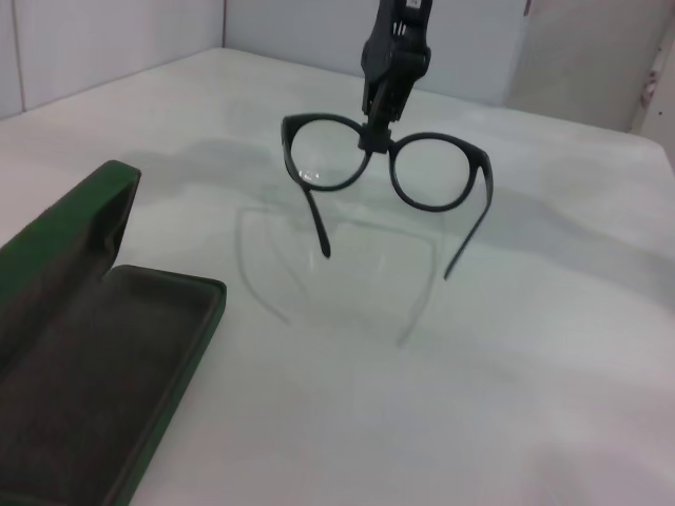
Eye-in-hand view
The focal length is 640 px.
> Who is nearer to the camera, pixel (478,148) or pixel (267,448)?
Pixel (267,448)
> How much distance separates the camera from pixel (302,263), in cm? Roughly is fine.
About 42cm
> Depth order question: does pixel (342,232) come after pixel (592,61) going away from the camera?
No
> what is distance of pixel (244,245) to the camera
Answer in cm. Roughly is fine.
About 43cm
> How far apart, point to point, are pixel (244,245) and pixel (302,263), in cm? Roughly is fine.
About 4cm
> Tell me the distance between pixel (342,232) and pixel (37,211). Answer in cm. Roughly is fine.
About 20cm
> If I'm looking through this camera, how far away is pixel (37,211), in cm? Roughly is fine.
About 43cm
